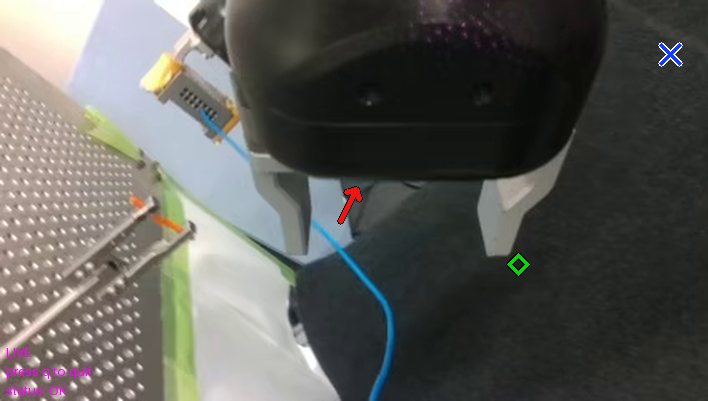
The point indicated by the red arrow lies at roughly 1283 millimeters from the camera.
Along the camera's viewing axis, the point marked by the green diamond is 767 millimeters out.
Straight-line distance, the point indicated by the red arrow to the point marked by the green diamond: 589 millimeters.
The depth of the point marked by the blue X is 755 millimeters.
